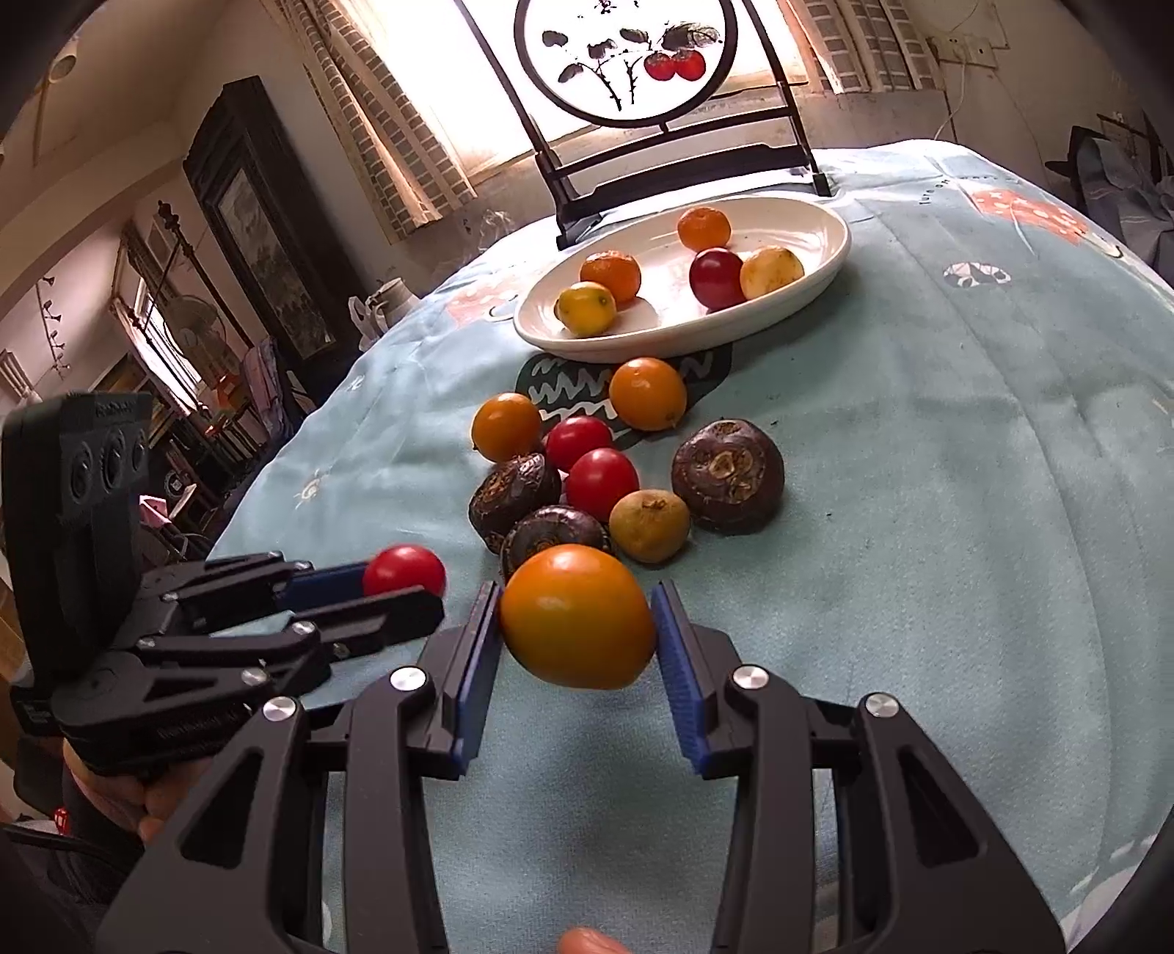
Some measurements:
the orange fruit located at <650, 398>_width: 1.5 inches
closer one (the white plate, the orange fruit located at <650, 398>): The orange fruit
line length the white plate located at <772, 223> to the orange fruit located at <650, 398>: 9.8 inches
